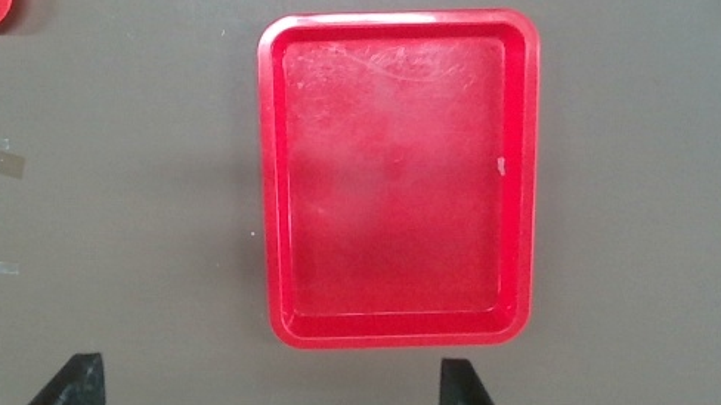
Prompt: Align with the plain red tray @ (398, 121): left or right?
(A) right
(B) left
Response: A

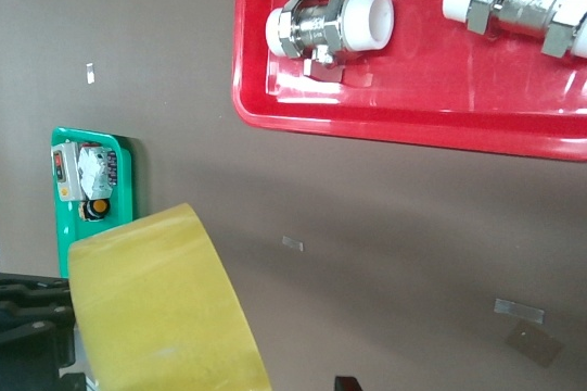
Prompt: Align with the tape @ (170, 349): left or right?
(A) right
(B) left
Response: B

